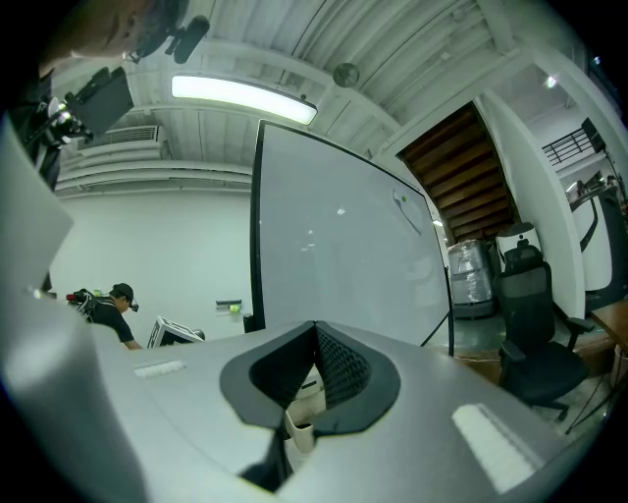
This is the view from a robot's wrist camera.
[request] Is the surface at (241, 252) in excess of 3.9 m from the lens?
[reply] No.
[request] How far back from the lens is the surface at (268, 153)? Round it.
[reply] 41 cm.
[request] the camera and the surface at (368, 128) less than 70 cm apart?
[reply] No.
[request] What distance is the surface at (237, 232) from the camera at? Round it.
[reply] 183 cm.
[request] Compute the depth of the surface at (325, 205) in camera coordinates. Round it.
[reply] 46 cm.
